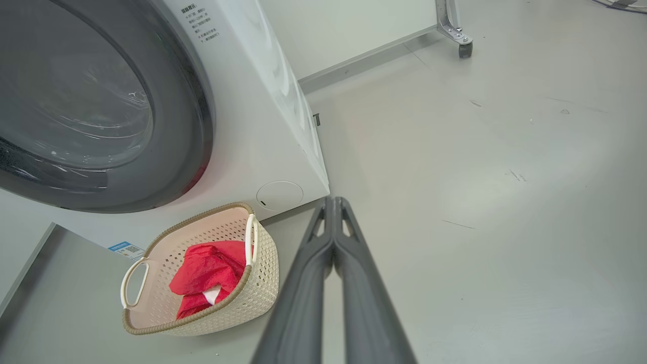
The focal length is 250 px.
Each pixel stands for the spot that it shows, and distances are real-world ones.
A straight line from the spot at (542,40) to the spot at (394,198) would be 31 in long.
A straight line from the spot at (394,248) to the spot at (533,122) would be 18 in long.
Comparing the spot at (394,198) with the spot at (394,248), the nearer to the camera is the spot at (394,248).
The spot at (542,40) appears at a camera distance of 31 in.
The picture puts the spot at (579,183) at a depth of 18 in.
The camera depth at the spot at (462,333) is 14 in.
